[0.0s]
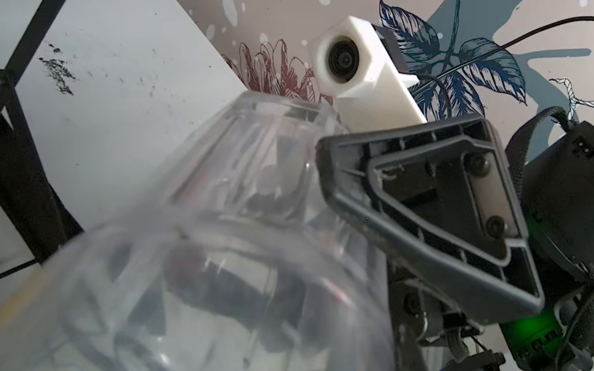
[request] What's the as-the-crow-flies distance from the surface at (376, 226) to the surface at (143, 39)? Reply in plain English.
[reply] roughly 56.7 cm
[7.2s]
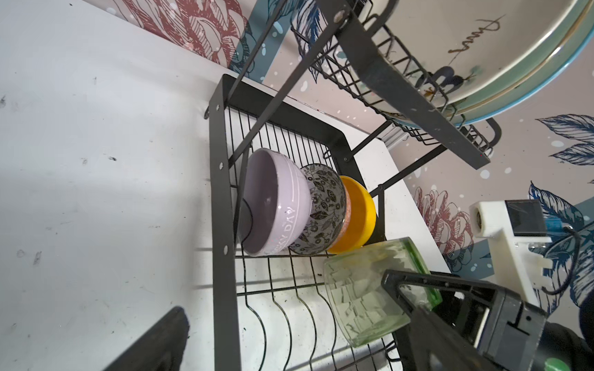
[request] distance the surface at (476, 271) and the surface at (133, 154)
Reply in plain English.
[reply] 85.6 cm or so.
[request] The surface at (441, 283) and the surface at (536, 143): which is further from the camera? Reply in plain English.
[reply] The surface at (536, 143) is the farther one.
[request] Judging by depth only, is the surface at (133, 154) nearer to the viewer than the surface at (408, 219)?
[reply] Yes
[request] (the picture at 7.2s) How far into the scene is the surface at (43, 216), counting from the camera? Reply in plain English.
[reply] About 20.2 cm from the camera.
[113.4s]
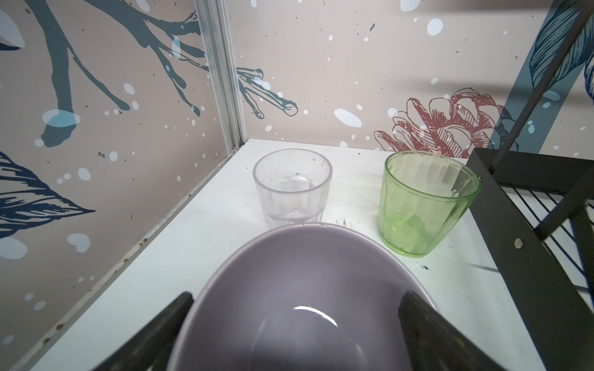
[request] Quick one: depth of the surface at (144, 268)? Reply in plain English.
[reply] It's 23.5 cm away.
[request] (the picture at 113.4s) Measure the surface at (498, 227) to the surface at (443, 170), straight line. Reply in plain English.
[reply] Approximately 7.3 cm.
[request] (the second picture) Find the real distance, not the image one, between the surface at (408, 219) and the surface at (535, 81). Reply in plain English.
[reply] ~51.4 cm
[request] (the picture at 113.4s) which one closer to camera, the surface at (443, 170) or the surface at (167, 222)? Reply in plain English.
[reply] The surface at (443, 170) is in front.
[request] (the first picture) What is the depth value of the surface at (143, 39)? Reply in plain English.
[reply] 55.7 cm.
